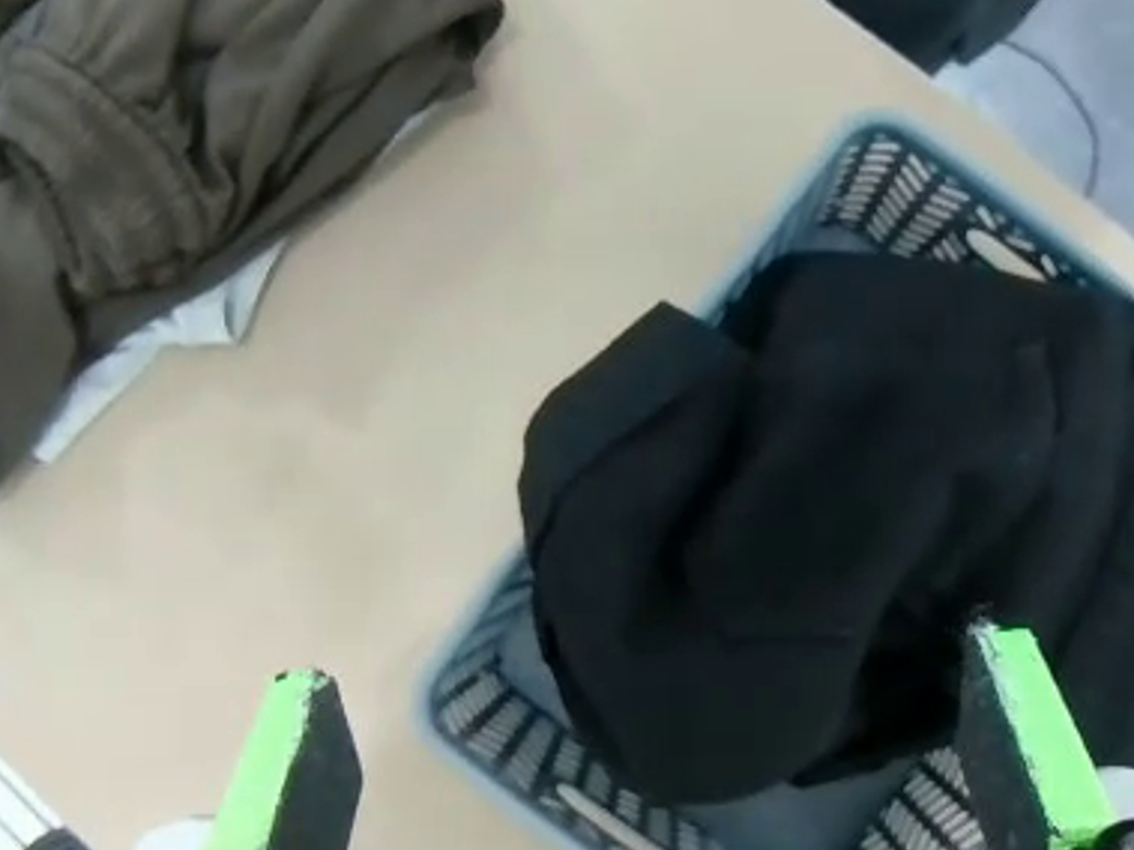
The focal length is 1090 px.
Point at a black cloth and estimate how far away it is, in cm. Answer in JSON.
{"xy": [776, 507], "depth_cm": 35.7}
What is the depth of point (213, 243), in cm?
46.3
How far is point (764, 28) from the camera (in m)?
0.541
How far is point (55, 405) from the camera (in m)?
0.492
